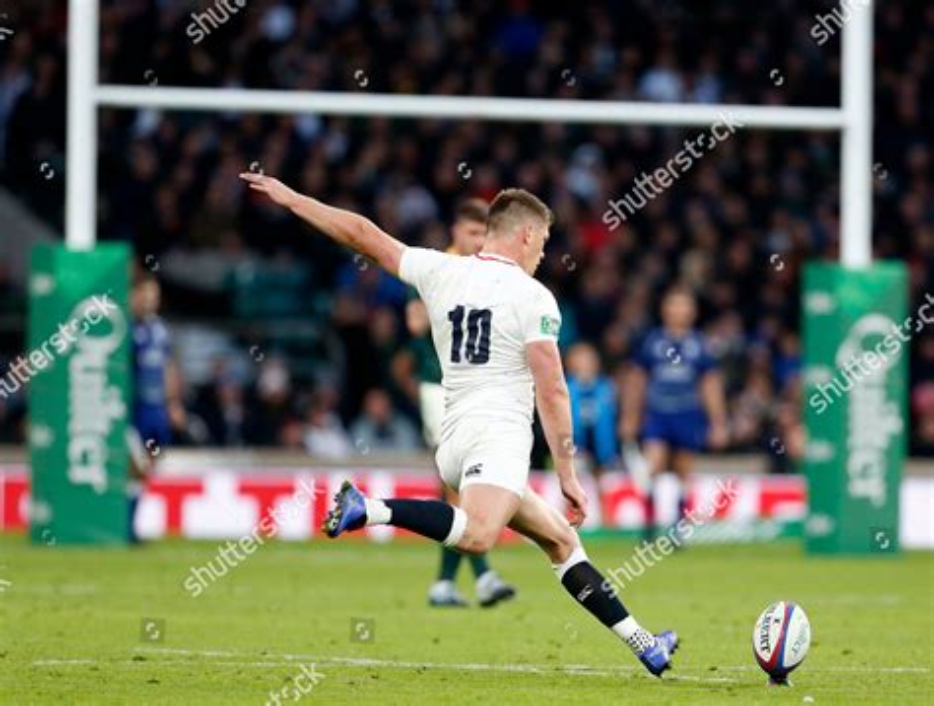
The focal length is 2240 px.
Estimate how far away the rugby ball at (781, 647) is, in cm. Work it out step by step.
Opposite edges: (781, 600), (781, 684)
Actual span ~ 36.0 cm
Span in the image = 684 - 600 = 84 px
Depth = focal length * actual span / span in the image = 2240 * 36.0 / 84 = 960.0 cm
